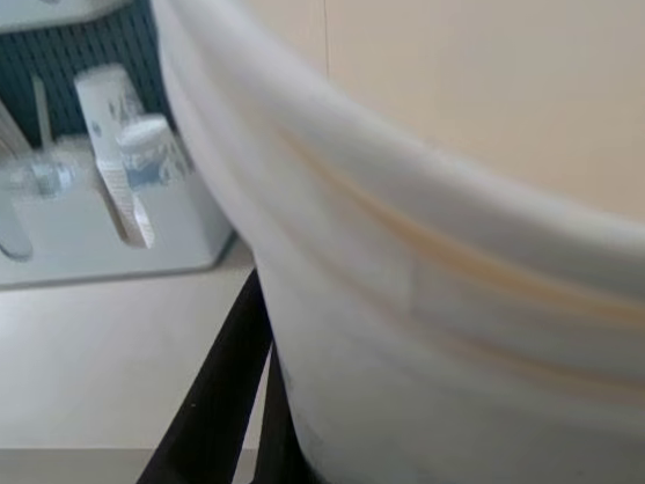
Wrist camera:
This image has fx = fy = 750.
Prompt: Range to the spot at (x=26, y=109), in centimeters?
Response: Approximately 94.3 cm.

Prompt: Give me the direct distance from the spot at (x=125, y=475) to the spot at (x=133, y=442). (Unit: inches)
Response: Approximately 1.5 in.

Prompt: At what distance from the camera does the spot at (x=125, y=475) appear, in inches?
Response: Approximately 24.6 in.

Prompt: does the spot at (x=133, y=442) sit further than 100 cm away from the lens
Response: Nope.

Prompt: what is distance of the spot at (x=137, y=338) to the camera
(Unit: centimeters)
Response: Approximately 73.7 cm.

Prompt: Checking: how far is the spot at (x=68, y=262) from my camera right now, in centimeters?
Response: Approximately 84.7 cm.

